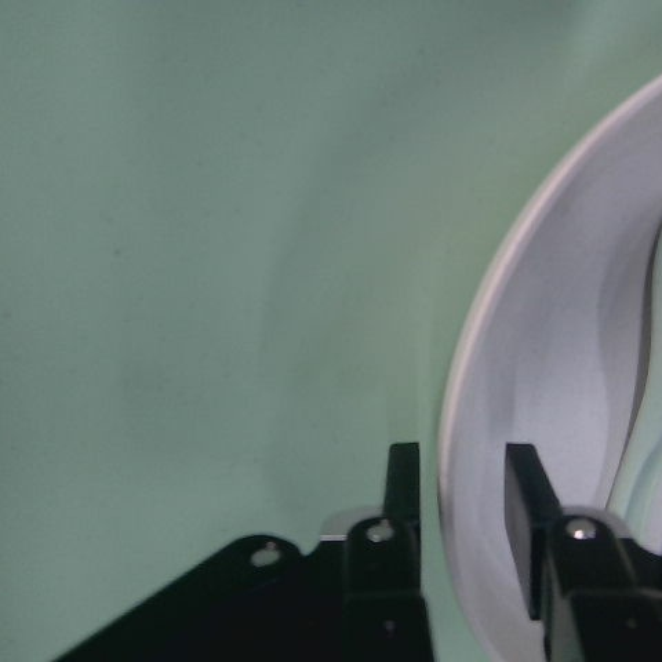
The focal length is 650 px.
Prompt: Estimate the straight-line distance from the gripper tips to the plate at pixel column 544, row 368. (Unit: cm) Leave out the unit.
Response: 4.1

